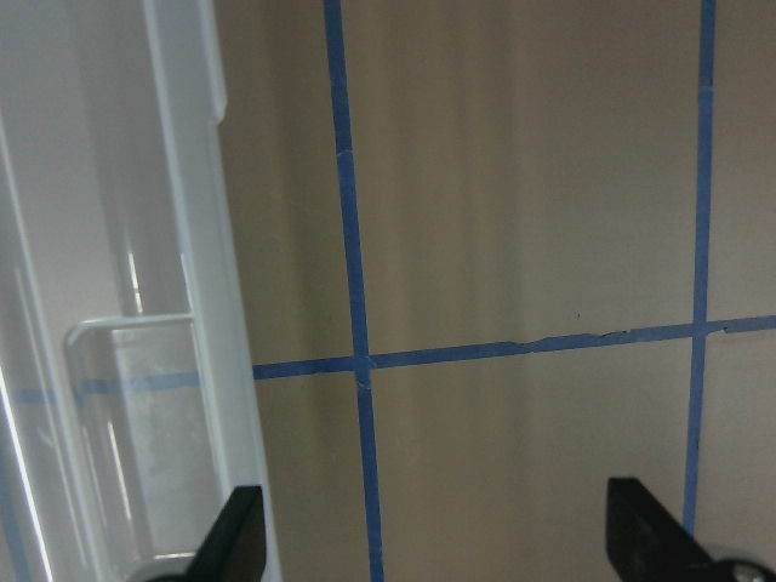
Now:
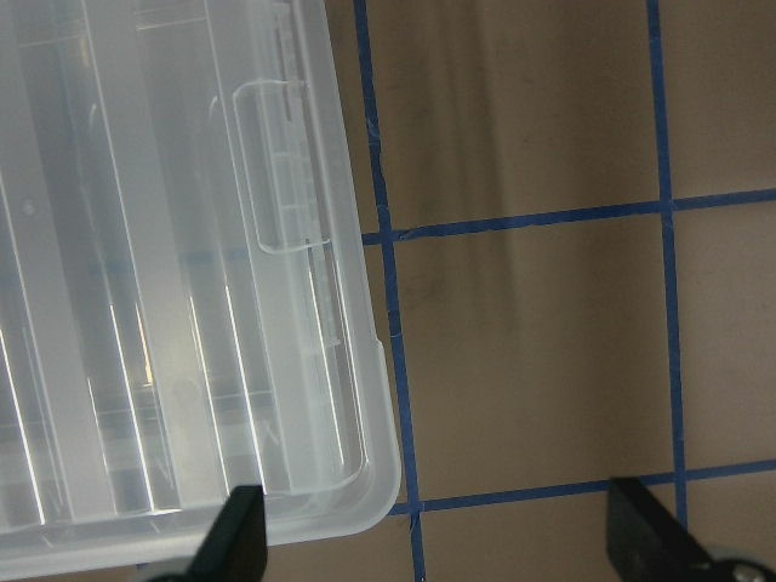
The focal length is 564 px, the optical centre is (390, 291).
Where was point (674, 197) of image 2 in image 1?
[372, 351]
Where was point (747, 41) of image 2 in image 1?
[466, 159]
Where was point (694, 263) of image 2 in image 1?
[398, 429]
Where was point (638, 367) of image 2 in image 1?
[332, 547]
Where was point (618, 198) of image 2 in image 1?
[300, 352]
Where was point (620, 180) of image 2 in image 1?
[301, 330]
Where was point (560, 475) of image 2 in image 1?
out of view
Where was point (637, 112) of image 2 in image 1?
[321, 246]
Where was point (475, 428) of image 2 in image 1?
out of view
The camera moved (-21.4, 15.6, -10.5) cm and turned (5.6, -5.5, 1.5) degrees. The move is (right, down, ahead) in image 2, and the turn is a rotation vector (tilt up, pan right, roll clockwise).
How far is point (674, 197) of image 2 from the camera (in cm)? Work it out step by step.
Match in image 1: (372, 351)
Lens distortion: small
With the camera's turn undone = (372, 351) rotated by (-5.6, 5.5, -1.5) degrees = (429, 407)
Parallax in x = 429 - 674 = -245 px
Pixels from centre = 429 - 390 = 39 px
Depth = (focal length * move right - pixels from centre * move ahead) / parallax = (564 * (-21.4) - 39 * (-10.5)) / (-245) = (-12069.6 - (-409.5)) / (-245) = -11660.1 / (-245) = 47.6 cm
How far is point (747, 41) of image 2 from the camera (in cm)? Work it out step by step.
Match in image 1: (466, 159)
Lens distortion: small
With the camera's turn undone = (466, 159) rotated by (-5.6, 5.5, -1.5) degrees = (517, 212)
Parallax in x = 517 - 747 = -230 px
Pixels from centre = 517 - 390 = 127 px
Depth = (focal length * move right - pixels from centre * move ahead) / parallax = (564 * (-21.4) - 127 * (-10.5)) / (-230) = (-12069.6 - (-1333.5)) / (-230) = -10736.1 / (-230) = 46.7 cm
